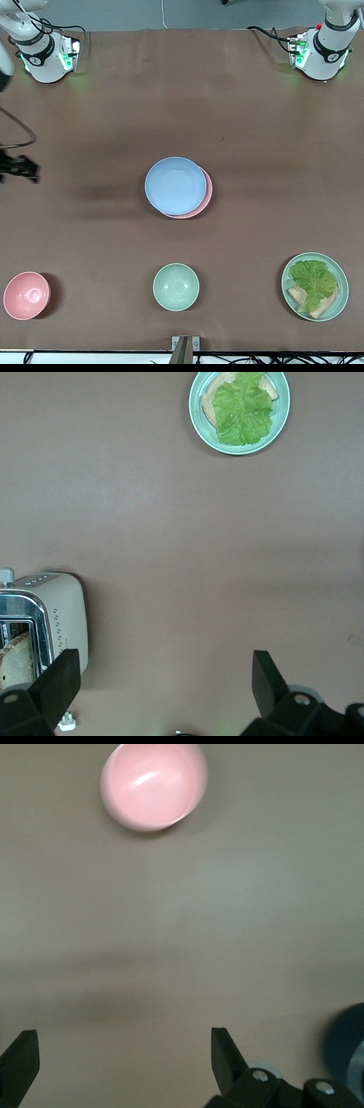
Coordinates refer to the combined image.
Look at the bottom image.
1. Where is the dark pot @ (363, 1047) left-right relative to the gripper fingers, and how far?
Close to 29.0 centimeters to the right.
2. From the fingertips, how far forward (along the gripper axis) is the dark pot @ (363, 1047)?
About 19.0 centimeters along the axis.
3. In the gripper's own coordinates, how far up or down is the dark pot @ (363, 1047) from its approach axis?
Roughly 11.6 centimeters down.
